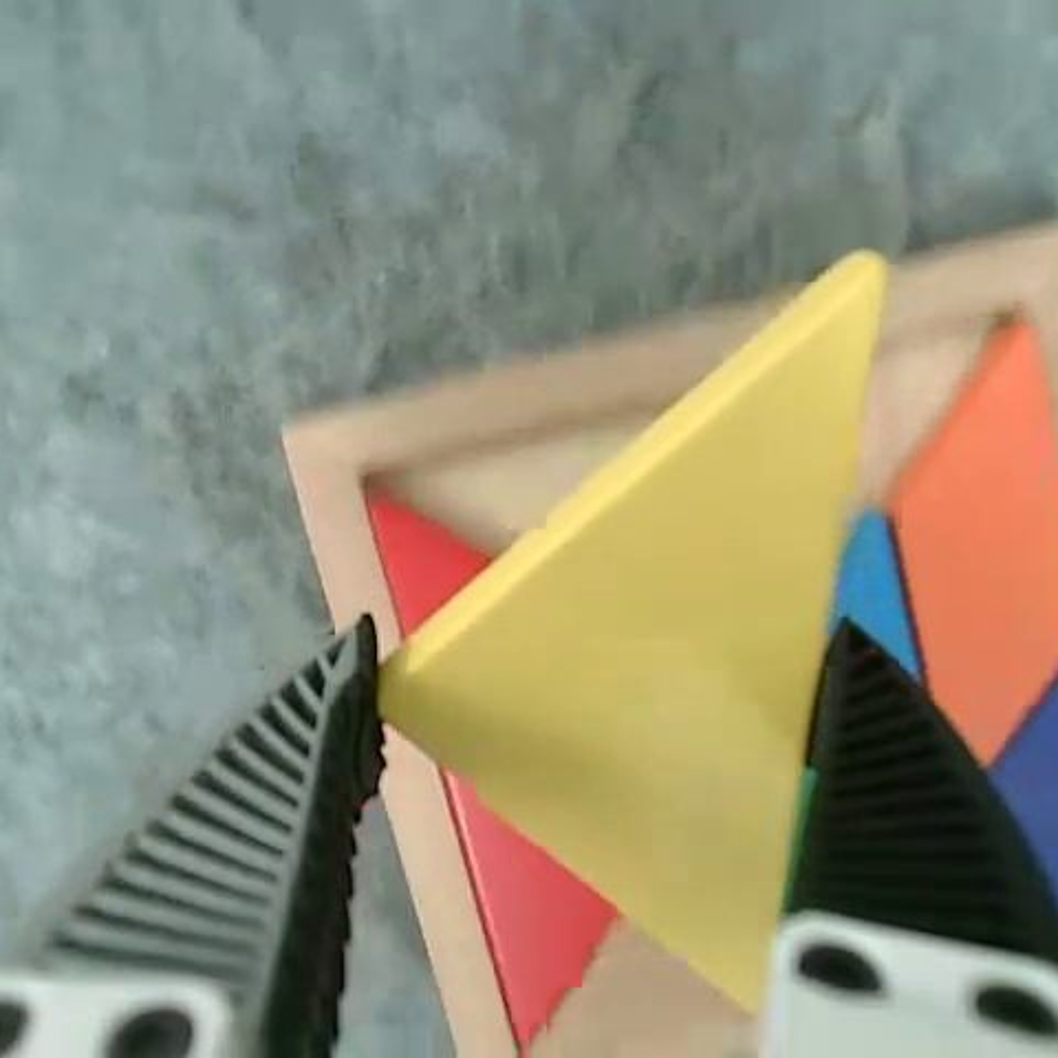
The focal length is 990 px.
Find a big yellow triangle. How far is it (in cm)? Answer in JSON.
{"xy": [666, 640], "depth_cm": 10.5}
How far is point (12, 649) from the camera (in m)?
0.164
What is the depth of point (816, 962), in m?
0.076
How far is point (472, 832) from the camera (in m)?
0.159
